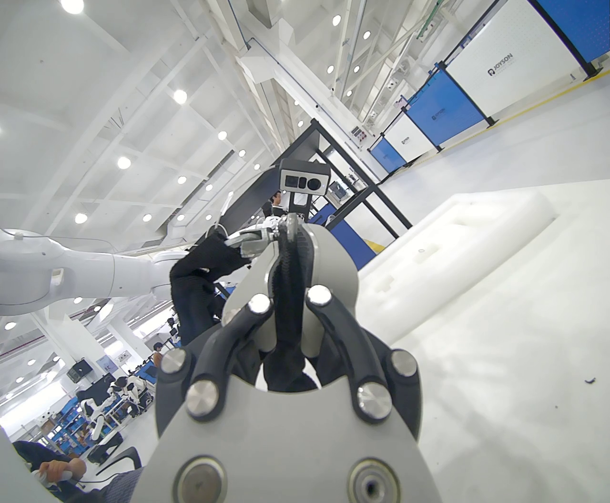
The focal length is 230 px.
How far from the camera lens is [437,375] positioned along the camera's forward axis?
235mm

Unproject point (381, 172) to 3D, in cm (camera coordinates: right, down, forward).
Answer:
(198.6, -155.8, 510.0)

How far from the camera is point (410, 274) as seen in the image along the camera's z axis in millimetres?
365

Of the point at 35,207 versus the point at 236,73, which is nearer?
the point at 35,207

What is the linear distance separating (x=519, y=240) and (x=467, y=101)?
3987mm

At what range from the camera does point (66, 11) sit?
2.003m

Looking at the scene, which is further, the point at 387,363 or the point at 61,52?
the point at 61,52

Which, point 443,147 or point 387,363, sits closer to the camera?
point 387,363

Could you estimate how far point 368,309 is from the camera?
378 millimetres

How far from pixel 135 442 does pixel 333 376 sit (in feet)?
15.863

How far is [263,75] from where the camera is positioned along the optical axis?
12.616 feet

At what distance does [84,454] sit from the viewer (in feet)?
12.257

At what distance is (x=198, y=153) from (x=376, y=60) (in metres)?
5.178

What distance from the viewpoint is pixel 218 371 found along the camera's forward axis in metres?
0.065

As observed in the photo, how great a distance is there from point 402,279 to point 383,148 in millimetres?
5446

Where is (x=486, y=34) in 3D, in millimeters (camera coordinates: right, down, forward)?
(2150, -2285, 2219)

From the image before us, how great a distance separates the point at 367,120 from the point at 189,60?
4.294 metres

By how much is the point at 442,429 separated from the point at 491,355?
8.5cm

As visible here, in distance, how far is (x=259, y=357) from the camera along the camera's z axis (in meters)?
0.088

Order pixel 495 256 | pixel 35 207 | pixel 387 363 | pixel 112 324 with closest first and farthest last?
1. pixel 387 363
2. pixel 495 256
3. pixel 35 207
4. pixel 112 324

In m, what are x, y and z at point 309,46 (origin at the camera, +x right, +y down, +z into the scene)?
(0.350, -3.991, 4.532)

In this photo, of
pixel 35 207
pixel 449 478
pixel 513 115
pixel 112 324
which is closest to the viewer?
pixel 449 478

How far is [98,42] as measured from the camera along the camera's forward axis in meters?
2.450
